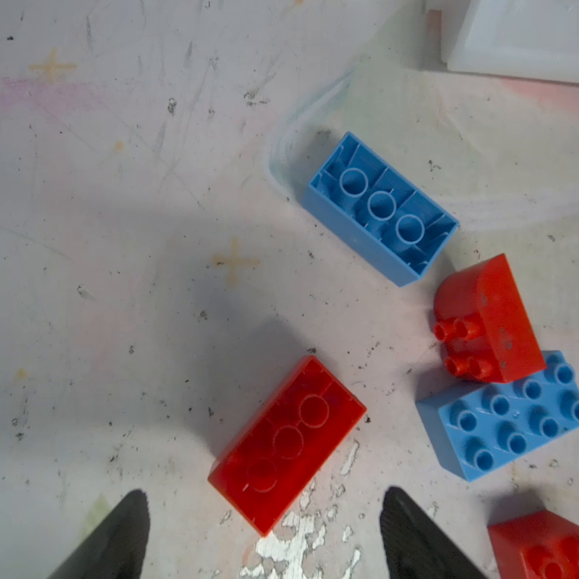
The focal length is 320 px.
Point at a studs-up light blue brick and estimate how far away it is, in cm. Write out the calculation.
Position in the image: (502, 416)
Opposite edges: (433, 445), (576, 384)
Size in pixels = sqrt((576 - 433)^2 + (445 - 384)^2) = 155 px
Actual size ≈ 6.8 cm
Depth = focal length * actual size / size in pixels = 320 * 6.8 / 155 = 14.0 cm
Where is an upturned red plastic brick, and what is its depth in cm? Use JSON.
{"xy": [288, 444], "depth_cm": 13.3}
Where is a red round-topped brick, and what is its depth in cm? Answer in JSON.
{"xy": [486, 319], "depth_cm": 13.7}
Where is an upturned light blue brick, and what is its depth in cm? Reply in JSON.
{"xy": [381, 208], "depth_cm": 15.4}
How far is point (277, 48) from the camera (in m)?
0.18
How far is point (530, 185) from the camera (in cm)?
17.5
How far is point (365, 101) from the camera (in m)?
0.18
